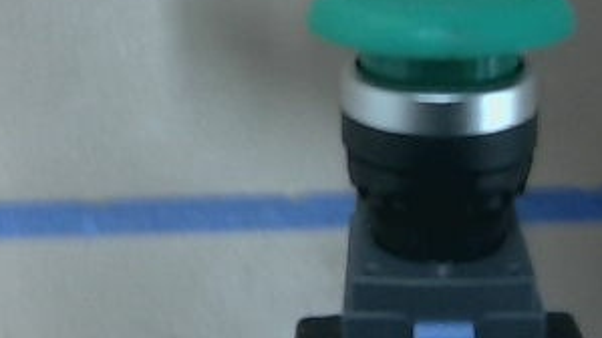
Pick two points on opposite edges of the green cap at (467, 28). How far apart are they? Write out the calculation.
Actual size ≈ 3.9 cm
Endpoints: (311, 28), (572, 28)
Size in the image = 572 - 311 = 261 px
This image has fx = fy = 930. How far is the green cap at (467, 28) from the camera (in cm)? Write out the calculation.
Distance = focal length × actual size / size in the image = 930 × 3.9 / 261 = 13.9 cm
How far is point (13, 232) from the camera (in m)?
0.232
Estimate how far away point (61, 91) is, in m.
0.225
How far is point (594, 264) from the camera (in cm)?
24.1
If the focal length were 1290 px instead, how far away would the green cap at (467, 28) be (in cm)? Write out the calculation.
Distance = focal length × actual size / size in the image = 1290 × 3.9 / 261 = 19.3 cm
